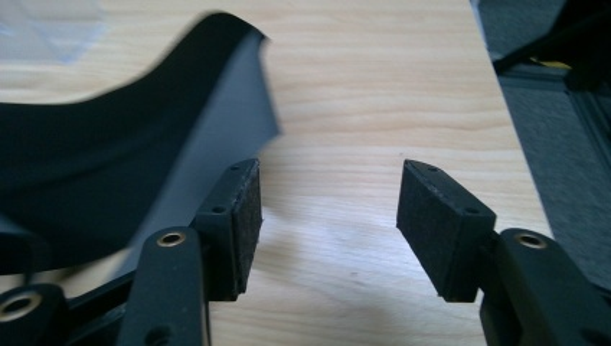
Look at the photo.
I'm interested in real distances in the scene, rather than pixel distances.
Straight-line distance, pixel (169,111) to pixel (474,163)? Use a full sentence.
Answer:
The vector from pixel (169,111) to pixel (474,163) has a length of 7.5 inches.
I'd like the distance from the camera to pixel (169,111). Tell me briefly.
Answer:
The distance between the lens and pixel (169,111) is 8.2 inches.
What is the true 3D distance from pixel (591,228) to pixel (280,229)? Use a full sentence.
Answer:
The vector from pixel (591,228) to pixel (280,229) has a length of 40.8 inches.
